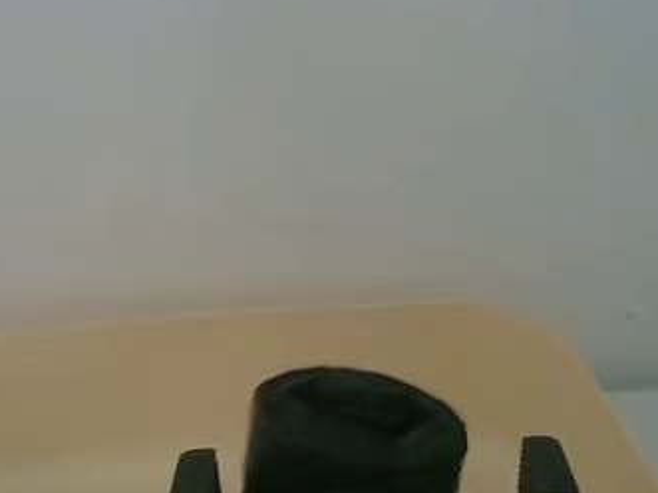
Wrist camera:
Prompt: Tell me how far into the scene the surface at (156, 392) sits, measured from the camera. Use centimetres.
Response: Estimated at 34.0 centimetres.

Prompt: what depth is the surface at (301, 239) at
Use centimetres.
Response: Its depth is about 33.5 centimetres.

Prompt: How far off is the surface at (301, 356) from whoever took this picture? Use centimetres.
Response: That's 33.0 centimetres.

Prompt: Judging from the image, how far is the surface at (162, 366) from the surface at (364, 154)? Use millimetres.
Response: It's about 125 millimetres.

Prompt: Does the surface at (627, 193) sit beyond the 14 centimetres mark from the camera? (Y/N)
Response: Y

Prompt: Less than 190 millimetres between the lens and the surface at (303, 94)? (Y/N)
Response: N

